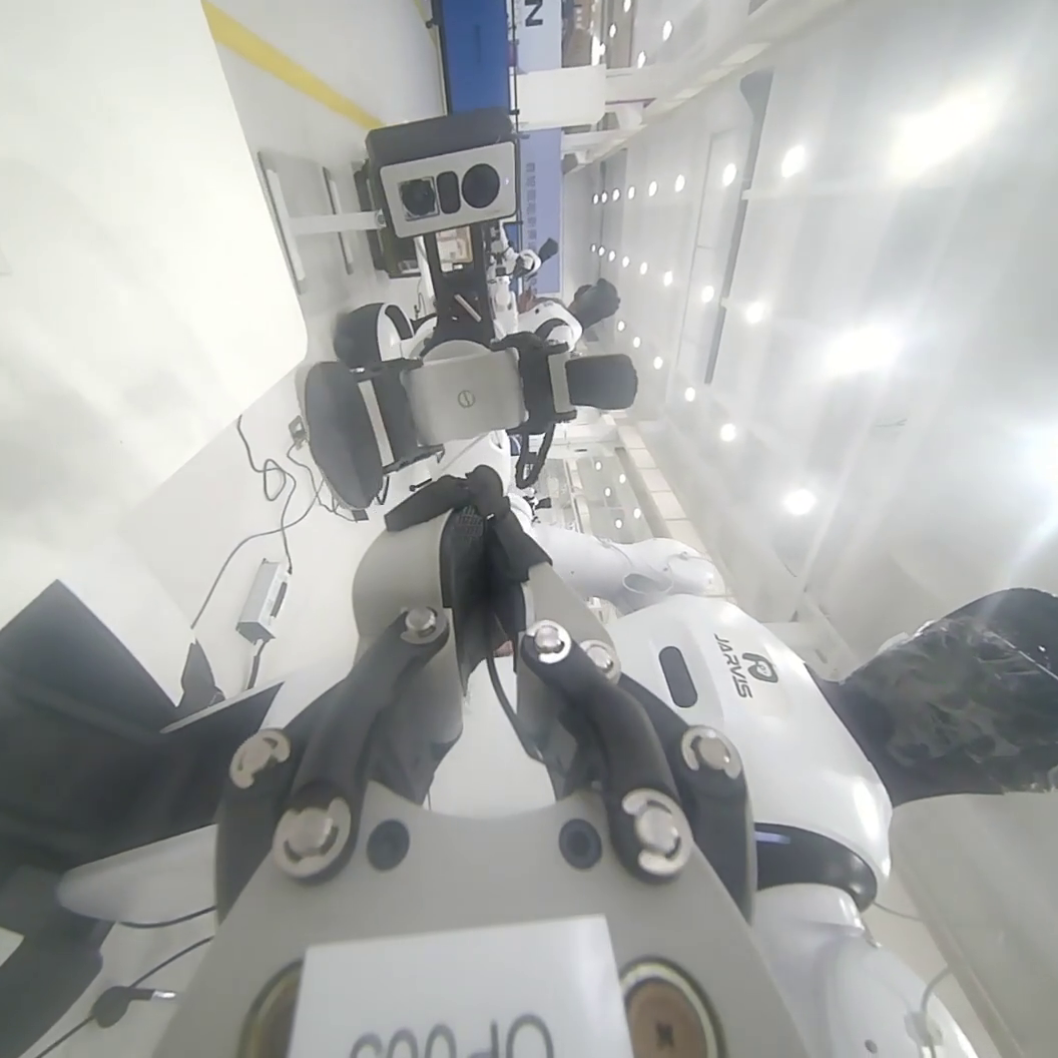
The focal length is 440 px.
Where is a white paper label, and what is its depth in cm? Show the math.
Position in the image: (536, 990)
Opposite edges: (301, 987), (619, 987)
Span in the image = 619 - 301 = 318 px
Physical span ~ 3.2 cm
Depth = focal length * physical span / span in the image = 440 * 3.2 / 318 = 4.4 cm
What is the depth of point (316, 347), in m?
2.106
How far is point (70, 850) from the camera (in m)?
0.590
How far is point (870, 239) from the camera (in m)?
3.943
